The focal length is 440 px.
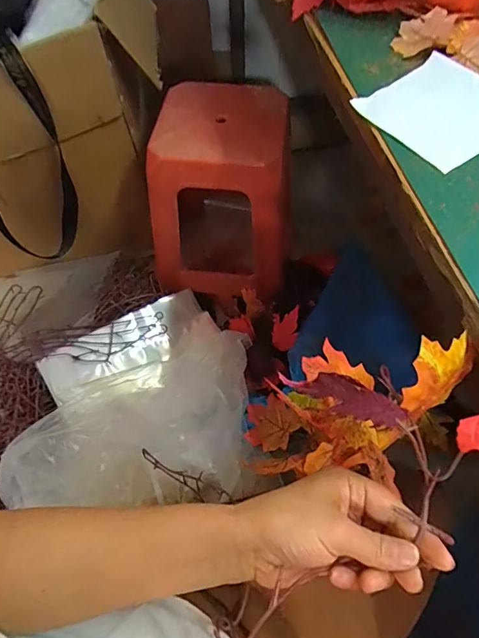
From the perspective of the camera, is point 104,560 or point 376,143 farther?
point 376,143

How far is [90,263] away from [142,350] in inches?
14.80

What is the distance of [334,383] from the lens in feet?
1.092

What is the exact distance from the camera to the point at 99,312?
1.060 metres

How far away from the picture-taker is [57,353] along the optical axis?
0.978 meters

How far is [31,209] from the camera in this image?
3.390 feet

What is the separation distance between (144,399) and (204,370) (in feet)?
0.427

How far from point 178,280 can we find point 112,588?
2.833ft

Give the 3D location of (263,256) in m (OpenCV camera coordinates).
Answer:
(0.056, -0.146, 1.020)

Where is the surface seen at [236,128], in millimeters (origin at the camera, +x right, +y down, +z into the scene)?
(-7, -414, 945)

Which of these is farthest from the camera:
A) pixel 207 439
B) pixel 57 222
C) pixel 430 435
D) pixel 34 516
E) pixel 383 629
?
pixel 57 222

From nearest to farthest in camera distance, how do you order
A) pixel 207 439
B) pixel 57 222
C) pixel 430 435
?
pixel 207 439 < pixel 430 435 < pixel 57 222

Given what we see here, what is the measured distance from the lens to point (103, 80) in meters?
0.909

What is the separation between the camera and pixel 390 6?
1.901 ft

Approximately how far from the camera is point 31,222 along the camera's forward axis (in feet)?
3.505

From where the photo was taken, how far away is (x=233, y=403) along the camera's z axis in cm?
77.1

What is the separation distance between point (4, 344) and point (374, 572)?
3.346ft

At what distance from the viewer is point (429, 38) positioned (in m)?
0.535

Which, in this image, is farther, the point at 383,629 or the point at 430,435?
the point at 430,435

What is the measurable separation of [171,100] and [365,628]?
3.124 ft

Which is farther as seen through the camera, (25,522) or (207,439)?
(207,439)

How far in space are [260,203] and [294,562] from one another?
760 mm

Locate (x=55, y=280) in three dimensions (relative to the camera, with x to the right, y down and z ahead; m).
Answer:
(-0.554, -0.115, 1.311)
